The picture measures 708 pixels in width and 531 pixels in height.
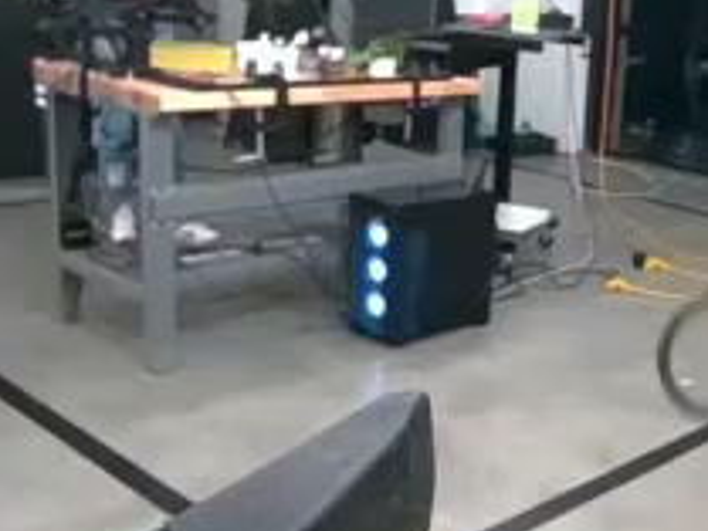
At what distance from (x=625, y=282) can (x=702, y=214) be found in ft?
4.67

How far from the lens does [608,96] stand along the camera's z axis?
6178 millimetres

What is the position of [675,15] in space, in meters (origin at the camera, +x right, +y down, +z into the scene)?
(1.748, -1.382, 5.796)

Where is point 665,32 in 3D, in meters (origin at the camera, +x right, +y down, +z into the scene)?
(1.710, -1.300, 5.868)

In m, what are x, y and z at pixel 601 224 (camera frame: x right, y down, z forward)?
(1.270, -0.210, 5.555)

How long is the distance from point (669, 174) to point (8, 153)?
10.959 feet

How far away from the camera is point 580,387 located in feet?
11.67

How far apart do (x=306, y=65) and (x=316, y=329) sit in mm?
984

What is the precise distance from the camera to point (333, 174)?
3748 mm

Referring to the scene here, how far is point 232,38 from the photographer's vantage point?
3.73 metres

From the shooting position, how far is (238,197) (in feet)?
11.76

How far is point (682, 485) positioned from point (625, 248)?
2421 millimetres

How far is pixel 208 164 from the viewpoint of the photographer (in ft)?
12.01

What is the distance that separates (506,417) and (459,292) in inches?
30.84

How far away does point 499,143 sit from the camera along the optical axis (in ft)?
16.49

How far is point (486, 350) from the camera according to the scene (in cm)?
387.8

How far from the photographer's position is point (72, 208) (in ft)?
12.73
